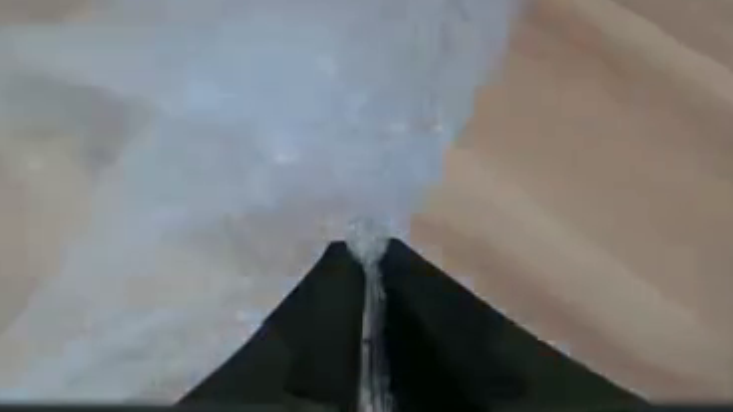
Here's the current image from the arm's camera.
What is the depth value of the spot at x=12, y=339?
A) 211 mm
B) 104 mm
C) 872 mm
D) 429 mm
A) 211 mm
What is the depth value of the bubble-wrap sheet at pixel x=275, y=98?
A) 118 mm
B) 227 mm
B) 227 mm
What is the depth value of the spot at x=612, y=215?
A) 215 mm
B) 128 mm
A) 215 mm
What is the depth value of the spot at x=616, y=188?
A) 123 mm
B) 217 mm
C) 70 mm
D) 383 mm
B) 217 mm
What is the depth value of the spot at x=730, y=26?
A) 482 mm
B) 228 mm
B) 228 mm
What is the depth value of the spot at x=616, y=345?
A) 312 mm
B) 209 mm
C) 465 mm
B) 209 mm
